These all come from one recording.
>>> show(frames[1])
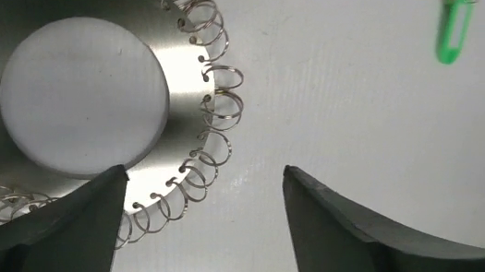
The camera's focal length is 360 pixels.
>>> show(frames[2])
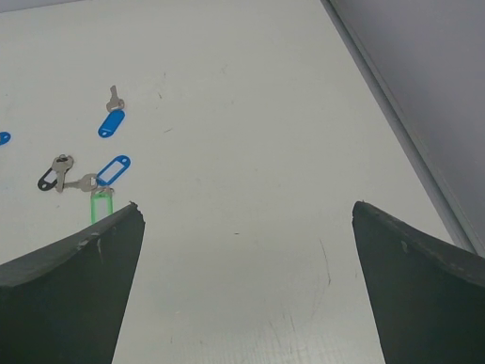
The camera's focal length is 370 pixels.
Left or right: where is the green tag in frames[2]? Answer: left
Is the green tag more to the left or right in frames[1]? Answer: right
